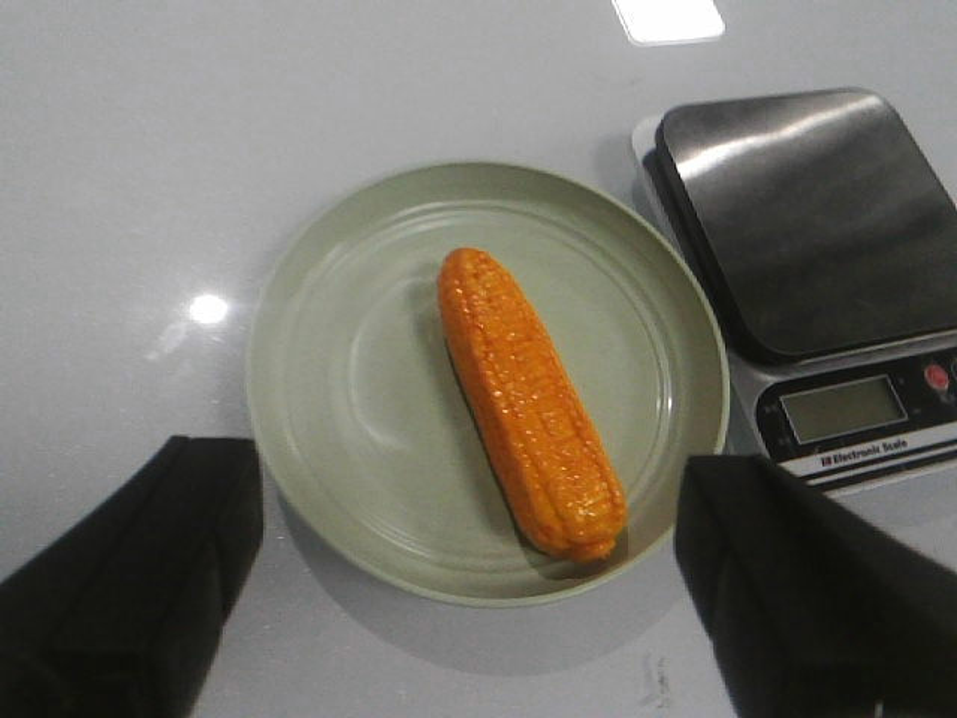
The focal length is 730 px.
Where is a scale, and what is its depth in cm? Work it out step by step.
Location: (809, 213)
Edge pixels: (772, 97), (888, 479)
Apparent span = sqrt((888 - 772)^2 + (479 - 97)^2) = 399 px
Real span: about 19.4 cm
Distance from the camera = focal length * real span / apparent span = 730 * 19.4 / 399 = 35.5 cm
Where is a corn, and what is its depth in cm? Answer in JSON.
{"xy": [559, 485], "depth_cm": 25.9}
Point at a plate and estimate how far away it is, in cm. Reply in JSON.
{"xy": [367, 437], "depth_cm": 29.9}
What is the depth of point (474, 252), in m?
0.309
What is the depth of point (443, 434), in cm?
30.4
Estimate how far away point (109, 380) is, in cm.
30.5
